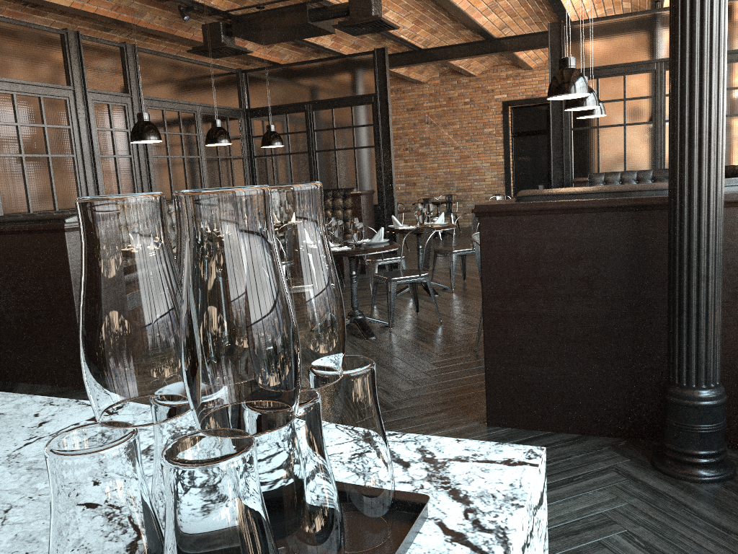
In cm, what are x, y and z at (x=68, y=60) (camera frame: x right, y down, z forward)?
(-319, -229, 678)

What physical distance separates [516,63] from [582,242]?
11.3 meters

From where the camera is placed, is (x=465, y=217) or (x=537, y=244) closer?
(x=537, y=244)

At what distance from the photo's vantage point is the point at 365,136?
917cm

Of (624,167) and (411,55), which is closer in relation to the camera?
(624,167)

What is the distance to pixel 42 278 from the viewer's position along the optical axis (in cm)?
444

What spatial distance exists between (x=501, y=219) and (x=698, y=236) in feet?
2.94

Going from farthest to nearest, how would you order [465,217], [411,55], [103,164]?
[465,217] > [411,55] > [103,164]

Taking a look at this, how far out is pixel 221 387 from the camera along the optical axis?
20.6 inches

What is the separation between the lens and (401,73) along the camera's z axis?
13789 mm

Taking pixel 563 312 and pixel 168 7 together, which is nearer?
pixel 563 312

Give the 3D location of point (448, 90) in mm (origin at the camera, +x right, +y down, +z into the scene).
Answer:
(1883, -4405, 15111)

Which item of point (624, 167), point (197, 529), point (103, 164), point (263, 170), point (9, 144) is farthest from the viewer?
point (263, 170)

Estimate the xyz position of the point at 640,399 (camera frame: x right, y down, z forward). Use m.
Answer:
(1.28, 0.58, 3.02)

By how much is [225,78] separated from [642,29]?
5.65 metres

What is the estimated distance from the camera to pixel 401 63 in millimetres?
11430

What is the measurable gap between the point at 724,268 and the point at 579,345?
71cm

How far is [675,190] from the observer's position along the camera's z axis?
8.40ft

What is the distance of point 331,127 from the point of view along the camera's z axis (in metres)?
9.35

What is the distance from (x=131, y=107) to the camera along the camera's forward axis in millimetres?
7633

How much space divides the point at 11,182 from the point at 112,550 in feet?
21.8

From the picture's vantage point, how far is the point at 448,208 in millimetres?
14269

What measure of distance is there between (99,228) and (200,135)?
8744mm
